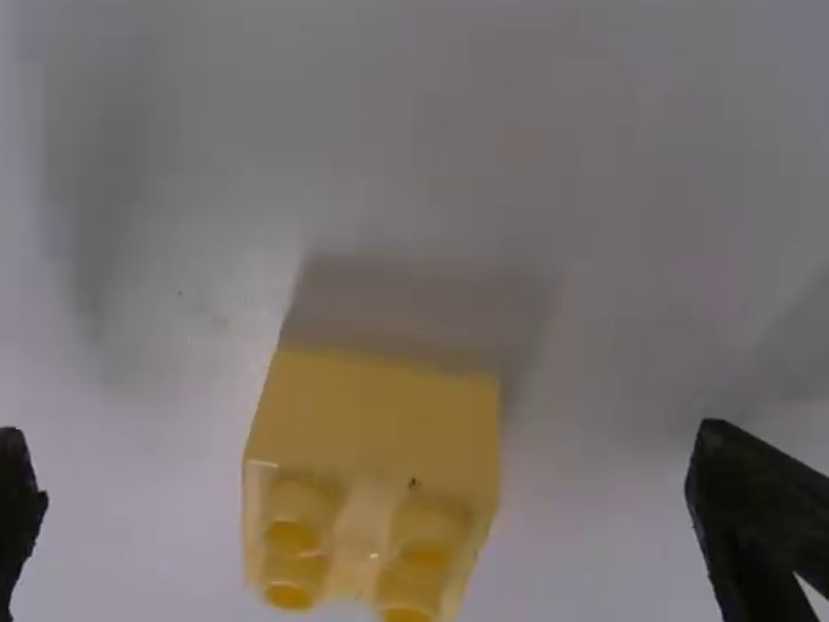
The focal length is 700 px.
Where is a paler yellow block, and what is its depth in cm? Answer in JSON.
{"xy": [373, 455], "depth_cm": 8.4}
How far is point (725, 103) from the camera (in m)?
0.069
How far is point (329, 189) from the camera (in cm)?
8.2
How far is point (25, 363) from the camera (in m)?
0.109
